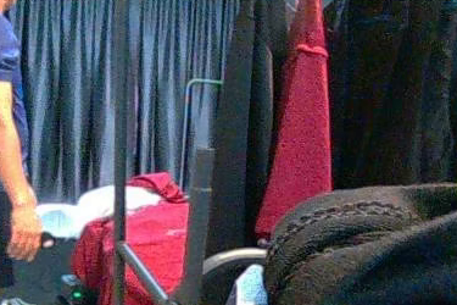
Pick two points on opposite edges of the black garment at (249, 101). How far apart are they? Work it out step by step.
Actual size ≈ 6.7 cm
Endpoints: (221, 98), (274, 105)
Size in pixels = √((274 − 221)² + (105 − 98)²) = 53 px
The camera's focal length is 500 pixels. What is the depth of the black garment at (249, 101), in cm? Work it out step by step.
Distance from the camera = focal length × actual size / size in pixels = 500 × 6.7 / 53 = 63.2 cm
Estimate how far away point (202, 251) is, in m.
0.60
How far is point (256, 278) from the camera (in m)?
0.09
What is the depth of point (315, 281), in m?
0.08
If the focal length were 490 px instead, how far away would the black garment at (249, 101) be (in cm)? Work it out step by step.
Distance from the camera = focal length × actual size / size in pixels = 490 × 6.7 / 53 = 61.9 cm
